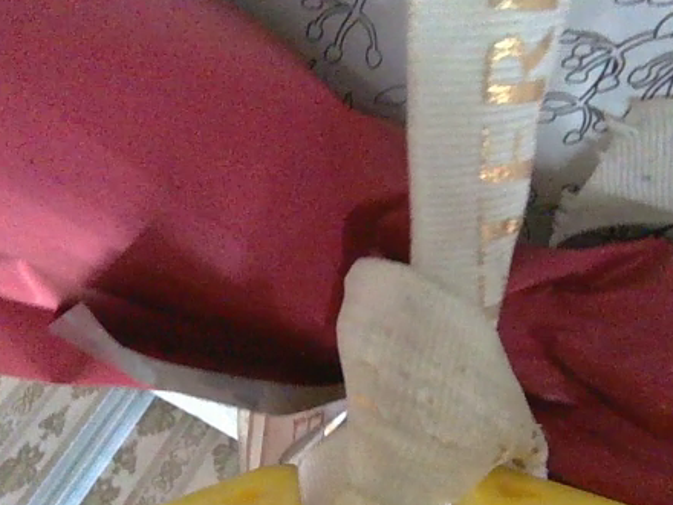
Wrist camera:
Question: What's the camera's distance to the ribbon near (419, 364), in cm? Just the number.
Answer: 7.7

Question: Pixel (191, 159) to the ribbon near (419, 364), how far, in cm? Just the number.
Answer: 4.3

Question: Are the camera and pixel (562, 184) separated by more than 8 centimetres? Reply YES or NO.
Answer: YES

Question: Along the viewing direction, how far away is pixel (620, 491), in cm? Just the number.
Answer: 7.8

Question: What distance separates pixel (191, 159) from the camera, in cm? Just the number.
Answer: 8.6

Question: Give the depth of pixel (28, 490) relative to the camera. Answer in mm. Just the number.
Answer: 777

